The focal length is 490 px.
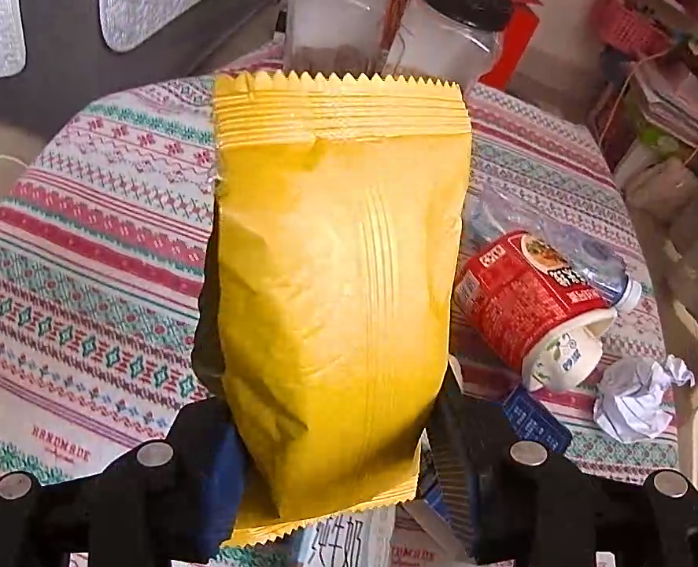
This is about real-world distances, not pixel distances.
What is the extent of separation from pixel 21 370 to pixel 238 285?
0.869 feet

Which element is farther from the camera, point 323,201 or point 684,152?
point 684,152

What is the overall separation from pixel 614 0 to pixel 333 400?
4.112 feet

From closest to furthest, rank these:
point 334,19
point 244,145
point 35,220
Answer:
point 244,145 < point 35,220 < point 334,19

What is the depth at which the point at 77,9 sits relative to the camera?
438 mm

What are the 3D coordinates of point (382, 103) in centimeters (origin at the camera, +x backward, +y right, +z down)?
(-8.1, 0.6, -3.1)

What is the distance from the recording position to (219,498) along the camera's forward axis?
0.256 ft

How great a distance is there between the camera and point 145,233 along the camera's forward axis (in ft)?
1.105

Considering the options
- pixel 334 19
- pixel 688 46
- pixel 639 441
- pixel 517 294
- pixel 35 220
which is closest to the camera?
pixel 517 294

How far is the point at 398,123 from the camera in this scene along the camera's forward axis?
8.1 cm

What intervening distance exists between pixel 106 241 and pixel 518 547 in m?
0.334

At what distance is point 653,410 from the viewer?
0.324 metres

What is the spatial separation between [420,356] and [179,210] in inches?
12.07

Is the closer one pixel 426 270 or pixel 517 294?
pixel 426 270

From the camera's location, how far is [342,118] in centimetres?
7.8

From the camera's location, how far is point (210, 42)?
811 millimetres

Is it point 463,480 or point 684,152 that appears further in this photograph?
point 684,152

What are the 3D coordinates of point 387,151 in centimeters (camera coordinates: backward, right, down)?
(-8.1, 0.7, -2.3)

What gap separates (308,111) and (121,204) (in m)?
0.319

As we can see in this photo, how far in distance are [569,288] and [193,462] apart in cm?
26.5

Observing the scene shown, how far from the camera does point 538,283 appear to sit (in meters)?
0.282

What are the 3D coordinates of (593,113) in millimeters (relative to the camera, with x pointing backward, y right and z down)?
(-1188, 698, -468)

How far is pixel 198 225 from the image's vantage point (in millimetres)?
354
